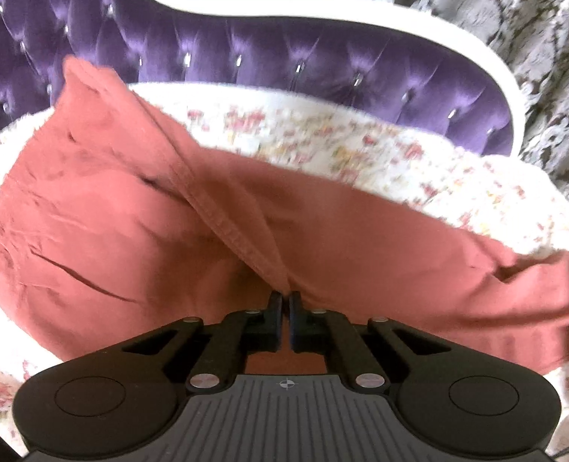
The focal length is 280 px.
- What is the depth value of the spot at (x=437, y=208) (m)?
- It's about 0.312 metres away.
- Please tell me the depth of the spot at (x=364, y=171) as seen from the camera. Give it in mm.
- I'd say 333 millimetres.
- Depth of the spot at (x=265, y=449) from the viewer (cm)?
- 3.9 centimetres or so.
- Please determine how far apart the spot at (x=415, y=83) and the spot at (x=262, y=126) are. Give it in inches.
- Looks like 11.1 inches.
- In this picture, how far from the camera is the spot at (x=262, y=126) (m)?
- Looks like 0.349 metres.
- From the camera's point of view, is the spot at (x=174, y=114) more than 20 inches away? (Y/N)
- N
